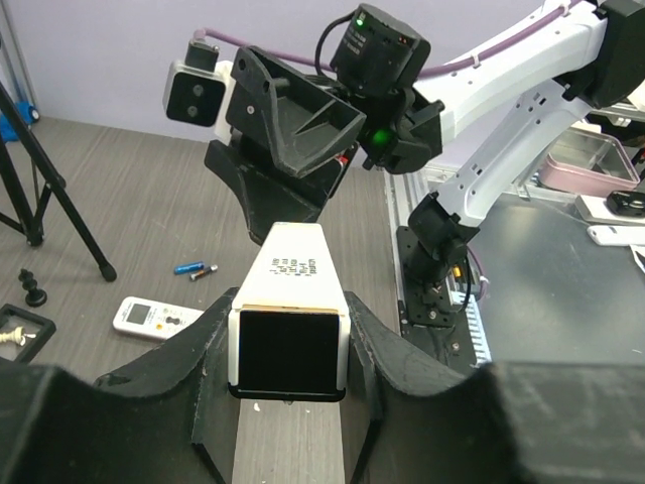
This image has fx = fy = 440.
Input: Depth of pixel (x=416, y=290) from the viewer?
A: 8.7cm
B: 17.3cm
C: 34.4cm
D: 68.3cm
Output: D
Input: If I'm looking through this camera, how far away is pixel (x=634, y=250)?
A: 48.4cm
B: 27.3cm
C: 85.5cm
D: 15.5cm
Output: C
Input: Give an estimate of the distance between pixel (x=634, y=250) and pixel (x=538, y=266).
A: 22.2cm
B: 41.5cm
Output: A
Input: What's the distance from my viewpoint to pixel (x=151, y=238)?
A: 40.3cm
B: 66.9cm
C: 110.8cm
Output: B
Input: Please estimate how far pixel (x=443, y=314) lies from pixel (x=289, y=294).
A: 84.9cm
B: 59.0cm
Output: B
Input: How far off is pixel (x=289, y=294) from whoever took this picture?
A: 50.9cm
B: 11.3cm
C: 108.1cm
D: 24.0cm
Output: B
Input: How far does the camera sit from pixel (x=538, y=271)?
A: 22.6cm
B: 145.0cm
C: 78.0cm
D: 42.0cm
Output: C
